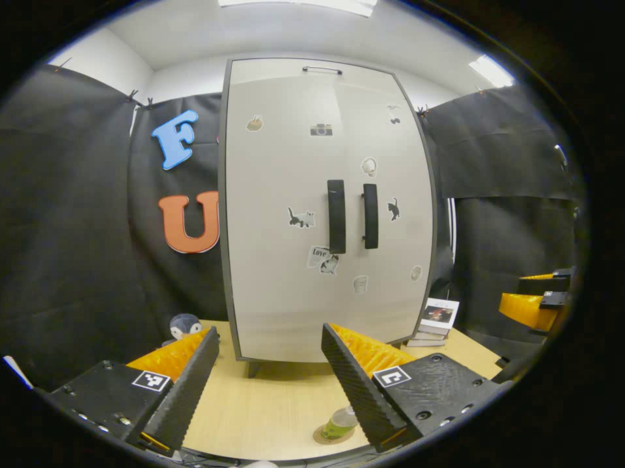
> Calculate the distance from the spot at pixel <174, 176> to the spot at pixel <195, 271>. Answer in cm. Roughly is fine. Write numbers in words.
fifty-two centimetres
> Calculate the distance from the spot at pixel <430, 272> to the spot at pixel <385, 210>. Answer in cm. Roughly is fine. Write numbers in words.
twenty-two centimetres
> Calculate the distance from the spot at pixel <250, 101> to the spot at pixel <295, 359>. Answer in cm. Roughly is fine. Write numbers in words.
sixty-seven centimetres
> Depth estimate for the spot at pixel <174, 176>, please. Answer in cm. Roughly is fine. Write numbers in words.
seventy-seven centimetres
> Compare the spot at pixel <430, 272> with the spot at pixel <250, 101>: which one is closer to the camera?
the spot at pixel <250, 101>
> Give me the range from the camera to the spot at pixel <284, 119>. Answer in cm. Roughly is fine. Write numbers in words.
thirty-five centimetres
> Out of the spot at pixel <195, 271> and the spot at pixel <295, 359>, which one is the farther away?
the spot at pixel <195, 271>
